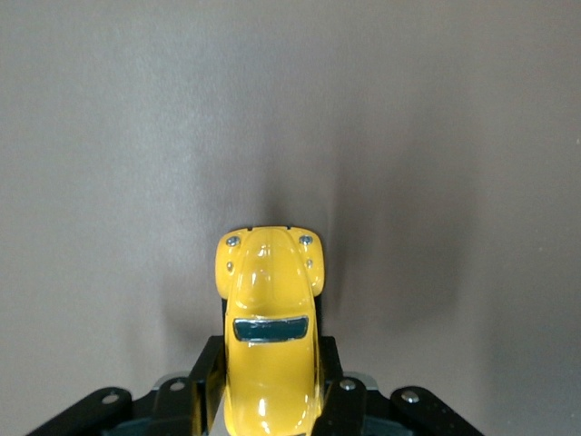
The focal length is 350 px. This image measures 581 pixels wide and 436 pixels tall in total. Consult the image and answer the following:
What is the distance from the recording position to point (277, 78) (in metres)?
0.16

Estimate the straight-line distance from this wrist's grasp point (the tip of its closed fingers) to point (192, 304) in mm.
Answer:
44

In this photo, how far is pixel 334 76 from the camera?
16.0 centimetres

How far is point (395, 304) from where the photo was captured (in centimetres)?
17.4

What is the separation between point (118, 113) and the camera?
0.16 metres

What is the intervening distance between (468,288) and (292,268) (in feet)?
0.32

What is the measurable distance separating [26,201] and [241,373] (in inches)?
4.85

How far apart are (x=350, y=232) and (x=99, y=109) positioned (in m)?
0.13

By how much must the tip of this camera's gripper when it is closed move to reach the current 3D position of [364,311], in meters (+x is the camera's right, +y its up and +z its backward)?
(0.045, 0.018, -0.009)

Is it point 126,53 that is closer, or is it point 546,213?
point 126,53

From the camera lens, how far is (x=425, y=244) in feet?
0.56

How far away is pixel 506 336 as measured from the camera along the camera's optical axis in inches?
7.07

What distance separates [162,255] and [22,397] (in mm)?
96

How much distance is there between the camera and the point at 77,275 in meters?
0.16

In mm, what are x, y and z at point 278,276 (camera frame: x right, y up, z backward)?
(-6, -21, -139)

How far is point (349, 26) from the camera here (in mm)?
159

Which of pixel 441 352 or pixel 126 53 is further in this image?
pixel 441 352

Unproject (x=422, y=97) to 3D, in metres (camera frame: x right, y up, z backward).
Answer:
(0.061, 0.058, -0.164)

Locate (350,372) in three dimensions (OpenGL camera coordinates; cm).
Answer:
(2.5, -6.6, -15.3)

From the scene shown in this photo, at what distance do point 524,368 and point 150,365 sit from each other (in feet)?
0.62

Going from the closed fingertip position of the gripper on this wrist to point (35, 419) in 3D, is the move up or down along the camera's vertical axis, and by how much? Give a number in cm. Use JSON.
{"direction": "down", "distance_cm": 3.2}

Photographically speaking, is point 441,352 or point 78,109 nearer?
point 78,109

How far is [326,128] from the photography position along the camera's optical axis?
0.16m

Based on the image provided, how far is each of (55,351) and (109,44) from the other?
0.14m

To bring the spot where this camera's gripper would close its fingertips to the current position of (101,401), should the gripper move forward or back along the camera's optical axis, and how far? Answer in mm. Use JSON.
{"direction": "back", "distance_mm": 58}
